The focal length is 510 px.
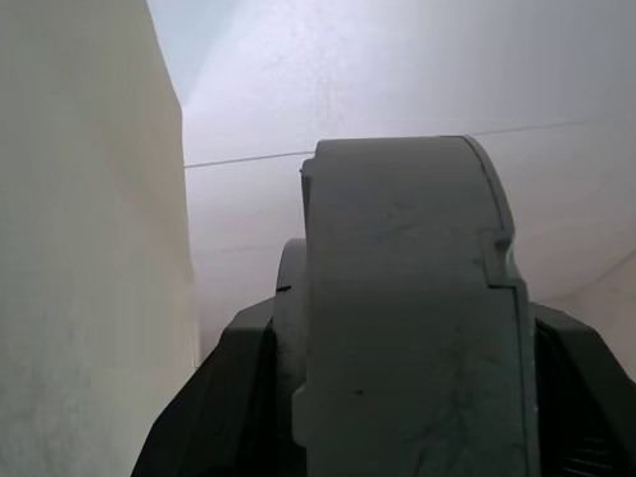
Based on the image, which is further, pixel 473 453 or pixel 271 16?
pixel 271 16

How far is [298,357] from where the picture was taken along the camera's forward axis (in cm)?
7.7

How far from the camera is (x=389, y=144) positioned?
0.090 meters

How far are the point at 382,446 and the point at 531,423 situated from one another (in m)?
0.019

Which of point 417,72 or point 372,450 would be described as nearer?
point 372,450

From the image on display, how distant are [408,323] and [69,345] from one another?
0.261 metres

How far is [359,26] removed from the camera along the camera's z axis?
0.806m

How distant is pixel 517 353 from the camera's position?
6.4 centimetres

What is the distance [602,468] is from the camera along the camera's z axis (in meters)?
0.059

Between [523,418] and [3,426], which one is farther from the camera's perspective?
[3,426]

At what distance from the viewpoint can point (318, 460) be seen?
62 millimetres

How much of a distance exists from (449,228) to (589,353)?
0.028m

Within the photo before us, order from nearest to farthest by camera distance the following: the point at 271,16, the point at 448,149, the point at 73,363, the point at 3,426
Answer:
1. the point at 448,149
2. the point at 3,426
3. the point at 73,363
4. the point at 271,16

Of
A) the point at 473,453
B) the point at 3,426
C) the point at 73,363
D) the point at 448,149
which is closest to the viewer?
the point at 473,453

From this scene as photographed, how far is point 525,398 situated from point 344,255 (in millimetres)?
31

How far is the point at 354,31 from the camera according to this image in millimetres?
814

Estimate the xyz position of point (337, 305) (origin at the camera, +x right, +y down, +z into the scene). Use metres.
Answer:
(0.003, 0.009, 0.068)

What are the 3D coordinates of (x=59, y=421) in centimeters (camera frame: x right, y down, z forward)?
(-12.8, 9.1, 24.8)

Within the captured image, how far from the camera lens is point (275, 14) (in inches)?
30.85

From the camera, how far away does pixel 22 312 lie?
231mm

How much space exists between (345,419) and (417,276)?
22mm

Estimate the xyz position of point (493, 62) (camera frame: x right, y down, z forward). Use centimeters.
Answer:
(30.6, -30.8, 88.0)
